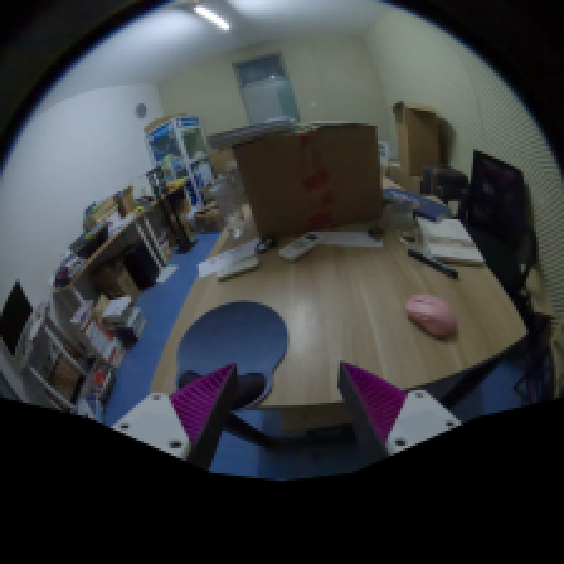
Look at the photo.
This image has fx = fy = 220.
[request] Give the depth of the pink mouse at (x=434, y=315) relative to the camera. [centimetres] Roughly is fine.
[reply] 30 cm, roughly.
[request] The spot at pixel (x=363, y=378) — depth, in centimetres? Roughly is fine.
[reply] About 12 cm.
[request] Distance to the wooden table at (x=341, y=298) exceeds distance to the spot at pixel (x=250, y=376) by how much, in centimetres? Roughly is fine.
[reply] About 11 cm further away.
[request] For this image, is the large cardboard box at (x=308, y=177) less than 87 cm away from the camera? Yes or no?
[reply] Yes
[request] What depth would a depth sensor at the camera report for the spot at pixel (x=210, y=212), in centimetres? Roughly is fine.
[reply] Close to 270 cm.
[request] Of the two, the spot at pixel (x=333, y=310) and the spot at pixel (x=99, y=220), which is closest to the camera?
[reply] The spot at pixel (x=333, y=310) is in front.
